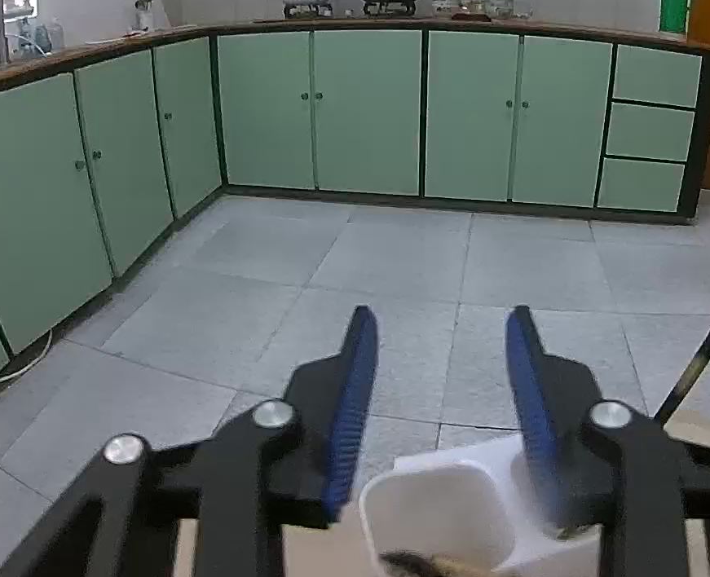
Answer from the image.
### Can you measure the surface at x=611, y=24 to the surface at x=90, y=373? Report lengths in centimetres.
That's roughly 254.0cm.

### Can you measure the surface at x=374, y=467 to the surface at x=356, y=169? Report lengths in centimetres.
That's roughly 140.8cm.

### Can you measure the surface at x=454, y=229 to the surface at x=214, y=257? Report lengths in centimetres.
That's roughly 92.5cm.

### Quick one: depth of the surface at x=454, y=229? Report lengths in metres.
1.919m or so.

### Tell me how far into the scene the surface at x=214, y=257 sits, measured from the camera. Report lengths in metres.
Depth: 1.809m.

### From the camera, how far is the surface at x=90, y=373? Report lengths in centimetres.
Looks like 125.4cm.

